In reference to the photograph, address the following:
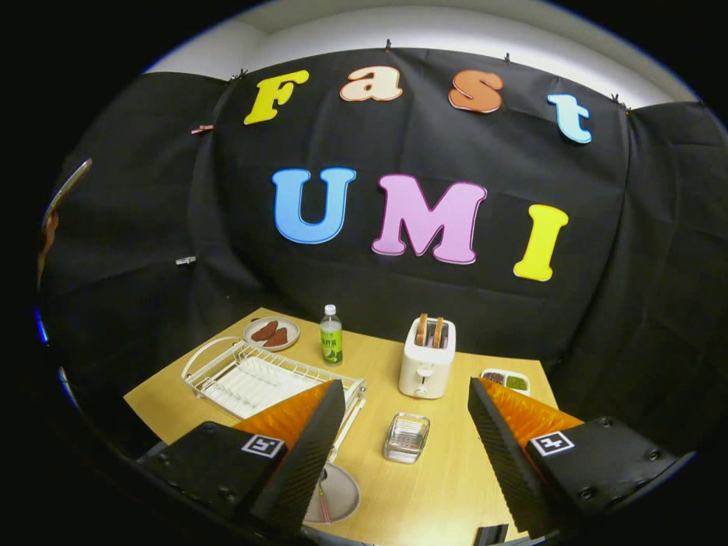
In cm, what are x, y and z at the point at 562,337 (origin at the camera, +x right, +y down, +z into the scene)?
(77.9, 29.7, 75.6)

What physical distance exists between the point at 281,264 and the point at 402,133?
2.374ft

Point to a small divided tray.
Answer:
(505, 380)

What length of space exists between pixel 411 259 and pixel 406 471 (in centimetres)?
71.3

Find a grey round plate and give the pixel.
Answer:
[340, 490]

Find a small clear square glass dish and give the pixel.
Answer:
[407, 437]

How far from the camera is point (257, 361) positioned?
26.78 inches

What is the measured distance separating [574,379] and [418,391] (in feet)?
2.429

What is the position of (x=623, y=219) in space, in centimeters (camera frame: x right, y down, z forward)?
(92.4, -25.0, 54.1)

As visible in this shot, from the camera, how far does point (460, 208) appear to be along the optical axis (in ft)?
2.457

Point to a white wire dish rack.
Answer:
(257, 373)

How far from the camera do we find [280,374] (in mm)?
636

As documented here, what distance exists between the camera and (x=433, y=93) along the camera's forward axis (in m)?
0.640

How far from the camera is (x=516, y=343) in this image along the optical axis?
82.0 centimetres

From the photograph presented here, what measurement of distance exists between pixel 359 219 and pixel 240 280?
656mm

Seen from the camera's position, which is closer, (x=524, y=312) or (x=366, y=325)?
(x=524, y=312)

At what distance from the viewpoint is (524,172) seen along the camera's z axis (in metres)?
0.645

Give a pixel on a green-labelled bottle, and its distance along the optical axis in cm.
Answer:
(330,334), 66.9 cm

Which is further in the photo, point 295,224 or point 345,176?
point 295,224

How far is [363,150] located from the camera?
0.781m

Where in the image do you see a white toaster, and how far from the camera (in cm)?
(426, 366), 52.3 cm

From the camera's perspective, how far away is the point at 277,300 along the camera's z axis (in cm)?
107.3
